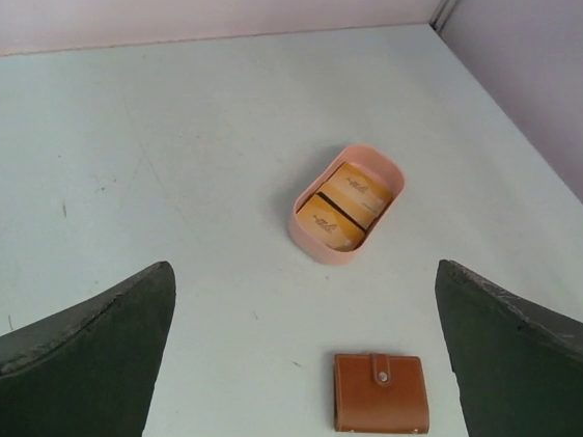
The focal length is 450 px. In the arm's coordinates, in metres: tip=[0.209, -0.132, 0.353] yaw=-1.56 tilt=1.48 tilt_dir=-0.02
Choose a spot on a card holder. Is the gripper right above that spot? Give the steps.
Card holder: pixel (382, 405)
Where the gripper would land: (210, 429)
Gap right in the picture: about 0.175 m
Gap up in the picture: about 0.026 m
Picture right, in the arm's axes = (cos(yaw), sin(yaw)) = (cos(-1.56), sin(-1.56)) = (0.011, -1.000)
Picture up, in the arm's axes = (-sin(yaw), cos(yaw)) = (1.000, 0.011)
Move = gap right * picture right + gap up * picture up = 0.175 * (0.011, -1.000) + 0.026 * (1.000, 0.011) = (0.028, -0.175) m
Goal = tip + move = (0.209, -0.132) + (0.028, -0.175) = (0.237, -0.307) m
Distance to move = sqrt(0.028^2 + (-0.175)^2) = 0.177 m
Lined up (within 0.02 m)? 0.177 >= 0.02, so no
